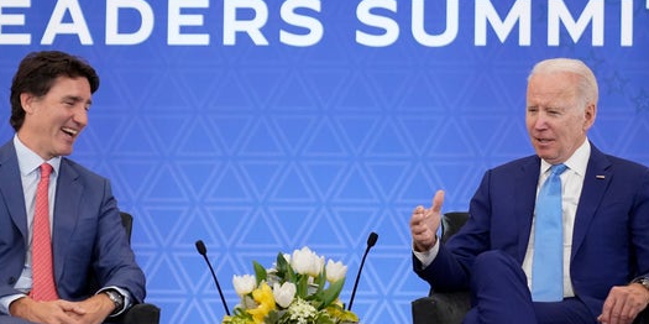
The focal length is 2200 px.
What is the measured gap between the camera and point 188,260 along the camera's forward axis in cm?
977

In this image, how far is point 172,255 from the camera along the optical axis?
977 centimetres

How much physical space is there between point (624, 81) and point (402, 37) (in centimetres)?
100

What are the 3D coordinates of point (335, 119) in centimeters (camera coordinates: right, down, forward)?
(5, -19, 972)

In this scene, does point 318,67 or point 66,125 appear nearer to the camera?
point 66,125

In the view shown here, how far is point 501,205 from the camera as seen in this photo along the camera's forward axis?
7402mm

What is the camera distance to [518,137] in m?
9.73

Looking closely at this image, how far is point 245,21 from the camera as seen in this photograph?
9.76 m

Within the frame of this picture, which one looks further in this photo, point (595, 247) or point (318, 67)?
point (318, 67)

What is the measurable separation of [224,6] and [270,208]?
915 mm

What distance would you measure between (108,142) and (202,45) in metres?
0.60

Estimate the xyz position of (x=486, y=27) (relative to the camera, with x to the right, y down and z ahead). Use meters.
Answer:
(0.71, -0.59, 9.71)

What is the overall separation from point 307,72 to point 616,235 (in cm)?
298

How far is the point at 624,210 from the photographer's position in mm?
7085

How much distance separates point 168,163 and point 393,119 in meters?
1.02

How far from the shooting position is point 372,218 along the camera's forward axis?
9743 millimetres

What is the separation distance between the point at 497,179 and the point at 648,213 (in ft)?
2.19

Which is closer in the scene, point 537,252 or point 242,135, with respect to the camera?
point 537,252

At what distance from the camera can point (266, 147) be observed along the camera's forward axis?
9.76 m

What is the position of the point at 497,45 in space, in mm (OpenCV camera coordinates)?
(763, -515, 9713)

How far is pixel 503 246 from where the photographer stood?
7.32 m
